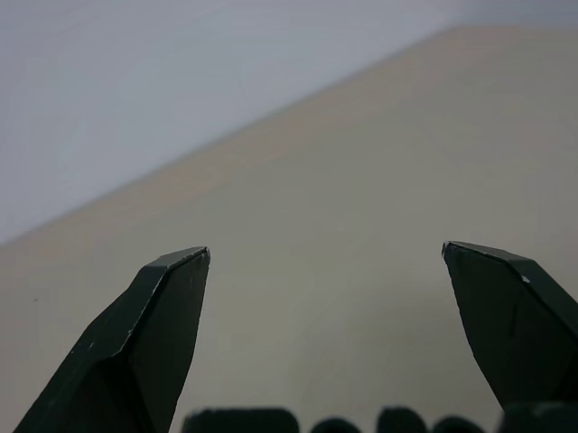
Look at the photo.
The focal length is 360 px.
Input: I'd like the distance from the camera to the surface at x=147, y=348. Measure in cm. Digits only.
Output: 6.4
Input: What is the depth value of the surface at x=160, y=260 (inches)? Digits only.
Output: 3.3
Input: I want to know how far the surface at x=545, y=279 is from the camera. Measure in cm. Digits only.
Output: 7.0
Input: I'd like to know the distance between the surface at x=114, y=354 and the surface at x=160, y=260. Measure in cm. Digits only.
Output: 2.9
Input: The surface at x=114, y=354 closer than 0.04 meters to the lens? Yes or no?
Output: no
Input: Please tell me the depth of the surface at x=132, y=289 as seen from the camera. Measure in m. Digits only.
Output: 0.070
